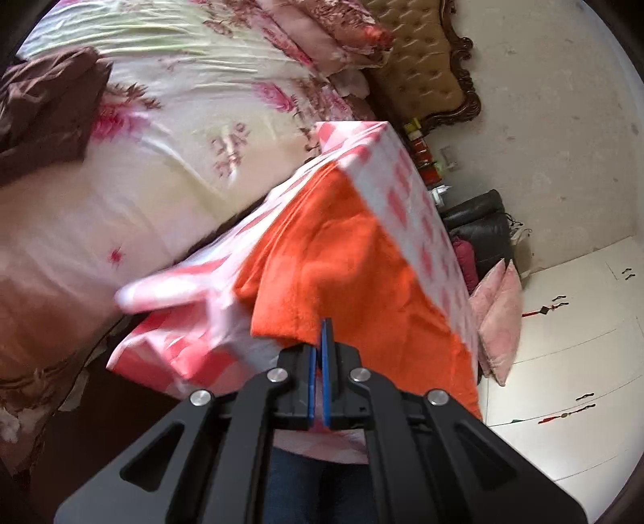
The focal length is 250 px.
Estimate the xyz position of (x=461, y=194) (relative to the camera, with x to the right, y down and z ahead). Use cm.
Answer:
(97.0, -48.4, 146.9)

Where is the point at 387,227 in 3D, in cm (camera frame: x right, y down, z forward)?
(8.3, -4.7, 29.9)

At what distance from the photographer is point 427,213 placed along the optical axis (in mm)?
510

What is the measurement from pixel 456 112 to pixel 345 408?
5.385 ft

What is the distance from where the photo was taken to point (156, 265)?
27.8 centimetres

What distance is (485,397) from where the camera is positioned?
3.461 feet

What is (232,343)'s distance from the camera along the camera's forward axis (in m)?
0.118

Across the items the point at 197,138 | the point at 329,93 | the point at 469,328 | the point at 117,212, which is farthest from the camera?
the point at 329,93

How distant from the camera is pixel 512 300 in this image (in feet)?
3.360

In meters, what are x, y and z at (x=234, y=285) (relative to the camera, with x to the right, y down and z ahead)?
(-0.047, 0.011, 0.129)

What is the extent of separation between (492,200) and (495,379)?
3.583ft

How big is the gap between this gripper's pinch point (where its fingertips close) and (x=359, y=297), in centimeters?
6.6

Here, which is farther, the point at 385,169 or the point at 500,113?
the point at 500,113

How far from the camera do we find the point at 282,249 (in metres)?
0.150

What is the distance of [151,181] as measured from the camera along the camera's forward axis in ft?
0.922

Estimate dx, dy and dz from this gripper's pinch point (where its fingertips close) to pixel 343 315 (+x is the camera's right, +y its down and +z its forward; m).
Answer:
(0.016, 0.000, 0.036)

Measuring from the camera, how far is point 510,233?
1271mm

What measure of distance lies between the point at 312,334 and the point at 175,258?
0.931 ft

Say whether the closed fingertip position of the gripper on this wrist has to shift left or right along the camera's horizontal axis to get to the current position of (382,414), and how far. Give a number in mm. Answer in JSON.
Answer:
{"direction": "right", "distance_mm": 17}

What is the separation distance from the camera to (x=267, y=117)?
20.22 inches

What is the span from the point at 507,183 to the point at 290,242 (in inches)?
69.89

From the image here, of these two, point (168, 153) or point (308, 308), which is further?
point (168, 153)

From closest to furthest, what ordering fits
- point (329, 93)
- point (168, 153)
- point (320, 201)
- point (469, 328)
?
point (320, 201)
point (168, 153)
point (469, 328)
point (329, 93)

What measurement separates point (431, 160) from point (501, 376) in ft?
4.308

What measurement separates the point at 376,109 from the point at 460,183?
74.1 centimetres

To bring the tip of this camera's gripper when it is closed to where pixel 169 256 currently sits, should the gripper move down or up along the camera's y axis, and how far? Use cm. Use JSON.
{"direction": "up", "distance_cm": 4.7}

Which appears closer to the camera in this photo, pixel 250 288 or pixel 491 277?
pixel 250 288
